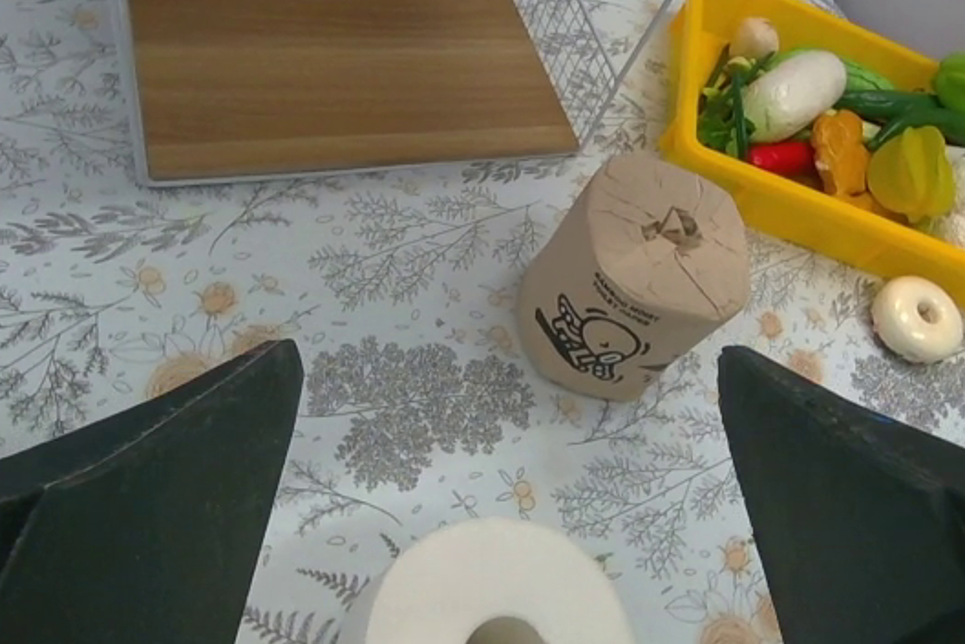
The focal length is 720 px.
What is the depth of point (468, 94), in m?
0.523
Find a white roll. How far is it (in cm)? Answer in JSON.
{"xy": [494, 613], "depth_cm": 26.7}
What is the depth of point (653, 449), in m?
0.440
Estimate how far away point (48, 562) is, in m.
0.071
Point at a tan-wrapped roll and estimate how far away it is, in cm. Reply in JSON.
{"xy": [640, 275], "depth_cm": 36.3}
